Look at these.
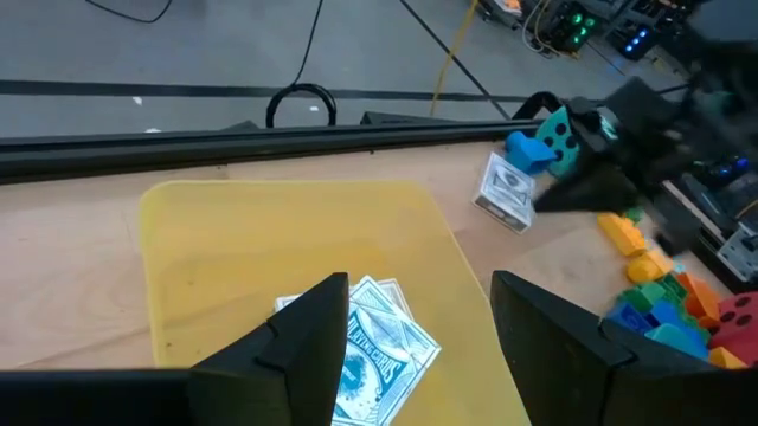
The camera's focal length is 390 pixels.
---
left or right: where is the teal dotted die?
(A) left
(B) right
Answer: B
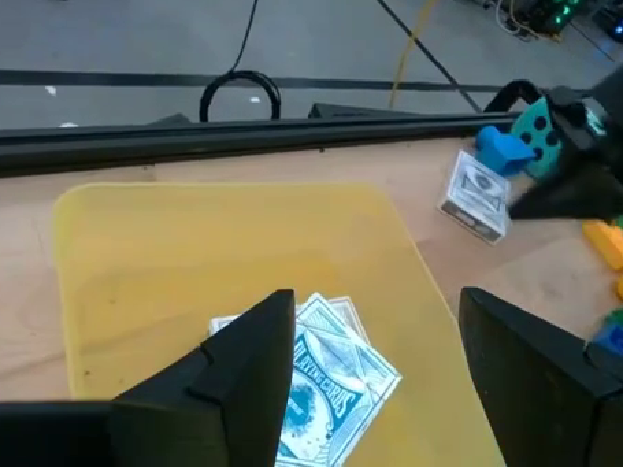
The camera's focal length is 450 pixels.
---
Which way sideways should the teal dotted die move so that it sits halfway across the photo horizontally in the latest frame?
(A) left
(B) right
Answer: A
